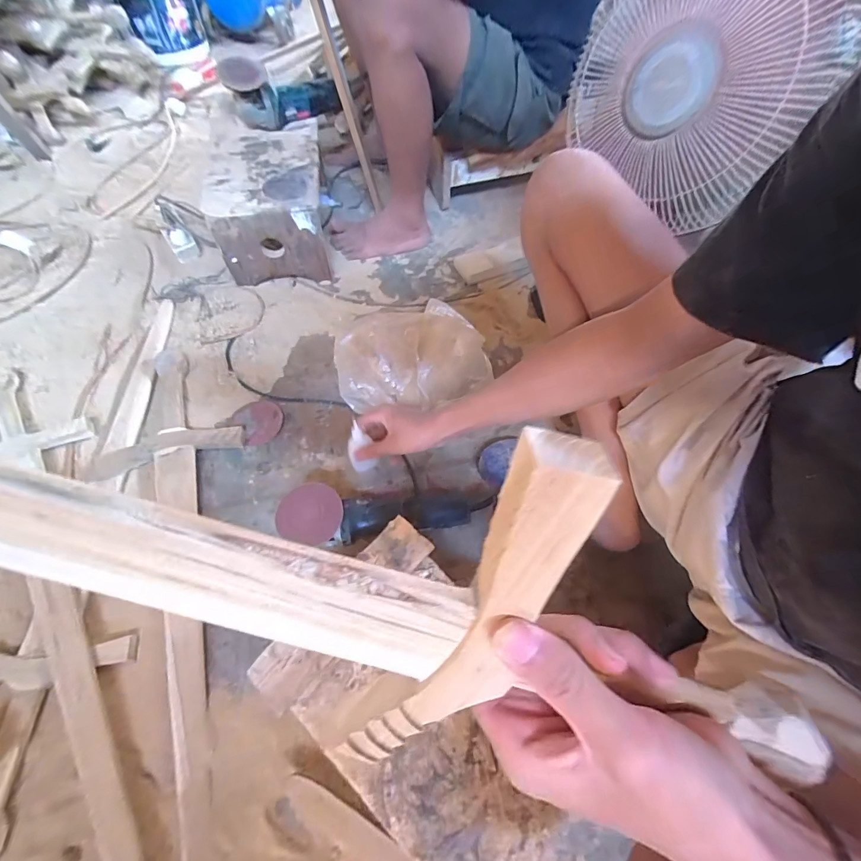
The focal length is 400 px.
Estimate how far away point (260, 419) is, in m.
0.772
